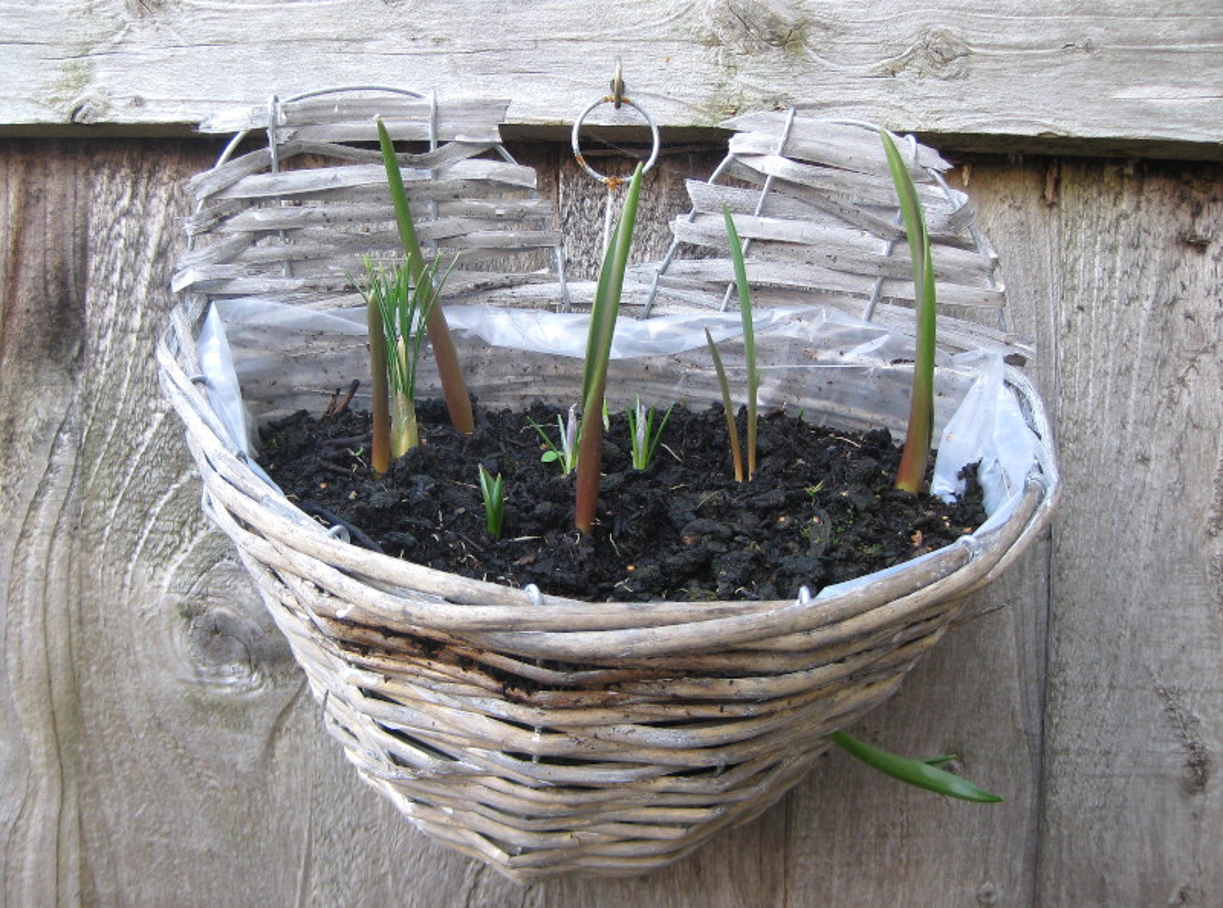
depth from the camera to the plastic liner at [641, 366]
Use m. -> roughly 0.700 m
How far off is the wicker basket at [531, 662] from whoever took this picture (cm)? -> roughly 50.9 cm
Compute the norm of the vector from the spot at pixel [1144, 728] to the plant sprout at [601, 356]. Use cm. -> roughly 35.7 cm
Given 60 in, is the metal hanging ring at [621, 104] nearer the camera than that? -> yes
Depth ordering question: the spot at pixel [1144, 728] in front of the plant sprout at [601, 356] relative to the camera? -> no
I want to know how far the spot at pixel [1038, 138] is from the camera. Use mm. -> roughly 693 mm
